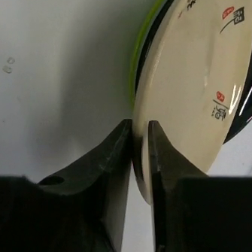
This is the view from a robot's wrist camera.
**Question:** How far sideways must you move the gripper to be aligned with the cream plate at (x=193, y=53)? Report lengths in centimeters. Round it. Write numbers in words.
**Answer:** Right three centimetres

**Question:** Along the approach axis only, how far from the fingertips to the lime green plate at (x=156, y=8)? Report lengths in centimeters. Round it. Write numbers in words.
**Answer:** Eight centimetres

